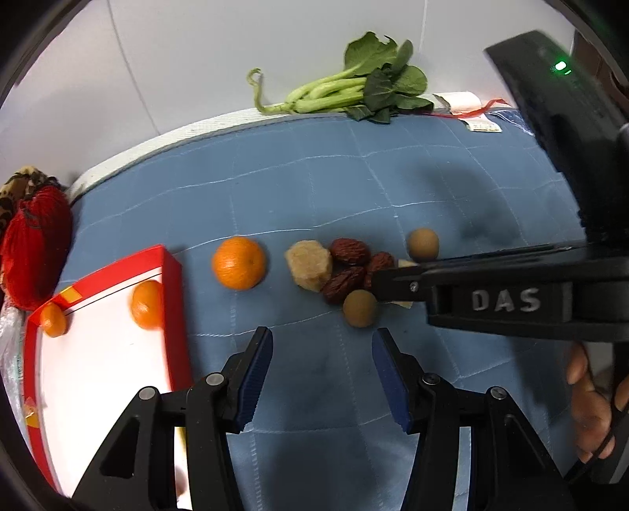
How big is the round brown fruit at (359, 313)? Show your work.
Actual span ≈ 2.3 cm
Endpoints: (359, 289), (359, 327)
Span in pixels = 327 - 289 = 38 px
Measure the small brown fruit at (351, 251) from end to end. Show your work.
Actual span ≈ 2.7 cm
Endpoints: (329, 247), (369, 255)
Span in pixels = sqrt((369 - 329)^2 + (255 - 247)^2) = 41 px
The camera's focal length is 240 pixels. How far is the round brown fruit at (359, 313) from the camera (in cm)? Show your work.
Distance = focal length * actual span / span in pixels = 240 * 2.3 / 38 = 14.5 cm
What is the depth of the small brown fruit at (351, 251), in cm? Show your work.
Distance = focal length * actual span / span in pixels = 240 * 2.7 / 41 = 15.8 cm
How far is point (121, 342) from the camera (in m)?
0.133
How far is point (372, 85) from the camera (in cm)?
20.9
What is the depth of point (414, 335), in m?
0.142
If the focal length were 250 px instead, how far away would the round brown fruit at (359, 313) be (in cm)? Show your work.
Distance = focal length * actual span / span in pixels = 250 * 2.3 / 38 = 15.1 cm
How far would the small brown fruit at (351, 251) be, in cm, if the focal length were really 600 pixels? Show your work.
Distance = focal length * actual span / span in pixels = 600 * 2.7 / 41 = 39.5 cm
